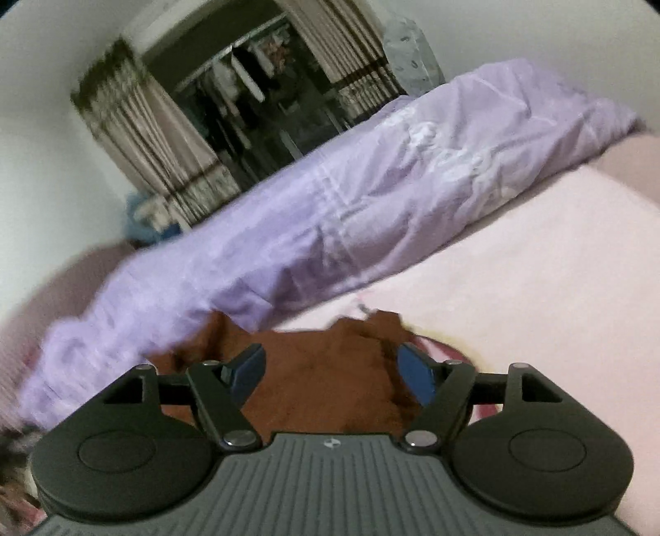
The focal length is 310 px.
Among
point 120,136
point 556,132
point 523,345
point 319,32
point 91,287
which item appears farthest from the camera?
point 120,136

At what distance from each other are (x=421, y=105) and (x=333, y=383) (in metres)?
0.57

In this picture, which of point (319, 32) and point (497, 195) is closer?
point (497, 195)

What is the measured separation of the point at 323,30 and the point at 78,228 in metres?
2.53

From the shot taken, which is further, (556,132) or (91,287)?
(91,287)

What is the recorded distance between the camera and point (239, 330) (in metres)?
0.45

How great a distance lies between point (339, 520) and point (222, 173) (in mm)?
2533

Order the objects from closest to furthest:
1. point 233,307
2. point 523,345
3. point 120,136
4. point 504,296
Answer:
point 523,345 → point 504,296 → point 233,307 → point 120,136

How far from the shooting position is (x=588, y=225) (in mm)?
239

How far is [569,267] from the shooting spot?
0.23 metres

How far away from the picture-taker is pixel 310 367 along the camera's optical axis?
280mm

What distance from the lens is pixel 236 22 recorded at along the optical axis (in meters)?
2.05

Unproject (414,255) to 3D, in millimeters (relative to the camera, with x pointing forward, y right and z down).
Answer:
(371, 102, -27)

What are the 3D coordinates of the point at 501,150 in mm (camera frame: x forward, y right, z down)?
(344, 229, -171)

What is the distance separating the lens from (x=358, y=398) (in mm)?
224

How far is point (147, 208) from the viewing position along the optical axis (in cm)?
228.8

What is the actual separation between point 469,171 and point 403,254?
13.9cm

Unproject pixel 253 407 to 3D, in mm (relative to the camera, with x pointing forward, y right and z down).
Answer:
(282, -79, 131)

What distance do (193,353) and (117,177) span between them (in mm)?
2950

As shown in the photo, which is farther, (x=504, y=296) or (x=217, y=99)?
(x=217, y=99)

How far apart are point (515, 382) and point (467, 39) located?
1.92 meters

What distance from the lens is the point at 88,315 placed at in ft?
3.78

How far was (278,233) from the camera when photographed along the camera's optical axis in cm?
56.5
